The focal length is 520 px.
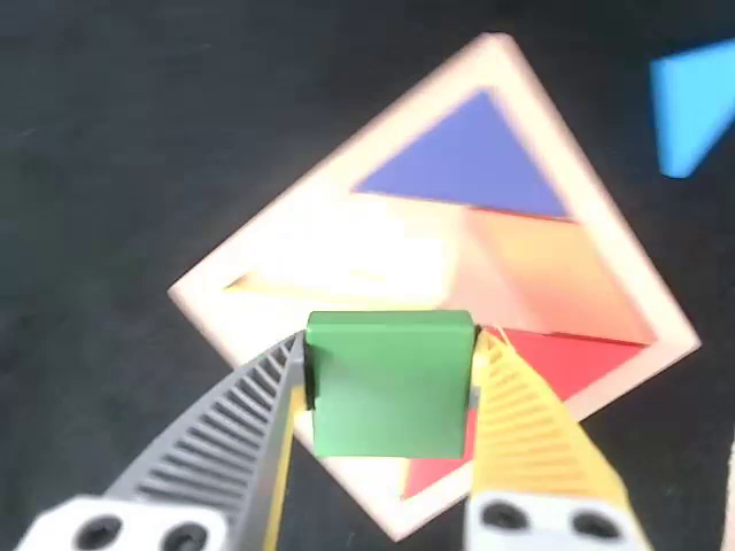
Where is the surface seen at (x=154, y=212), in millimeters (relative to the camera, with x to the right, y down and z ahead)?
(-63, -17, 164)

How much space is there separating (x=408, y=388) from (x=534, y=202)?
0.240 ft

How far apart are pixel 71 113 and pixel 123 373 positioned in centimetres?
8.5

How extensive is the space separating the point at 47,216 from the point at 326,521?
141 millimetres

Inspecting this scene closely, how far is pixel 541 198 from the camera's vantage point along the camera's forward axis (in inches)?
6.21

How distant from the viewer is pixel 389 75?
0.501 ft

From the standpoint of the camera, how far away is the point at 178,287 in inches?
6.68

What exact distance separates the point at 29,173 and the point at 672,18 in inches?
7.66

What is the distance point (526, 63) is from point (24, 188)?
156mm

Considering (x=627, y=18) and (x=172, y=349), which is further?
(x=172, y=349)

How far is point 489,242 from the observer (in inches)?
6.37

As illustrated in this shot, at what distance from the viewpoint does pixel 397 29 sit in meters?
0.150

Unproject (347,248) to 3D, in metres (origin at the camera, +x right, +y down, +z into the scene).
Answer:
(-0.002, -0.006, 0.165)

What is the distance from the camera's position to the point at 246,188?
162mm

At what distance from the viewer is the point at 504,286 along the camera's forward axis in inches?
6.51

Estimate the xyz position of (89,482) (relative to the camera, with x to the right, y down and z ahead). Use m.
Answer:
(-0.096, 0.077, 0.189)

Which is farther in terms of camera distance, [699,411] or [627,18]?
[699,411]

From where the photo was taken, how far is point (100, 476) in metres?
0.188

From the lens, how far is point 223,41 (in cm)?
15.1

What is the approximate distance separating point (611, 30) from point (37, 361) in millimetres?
207
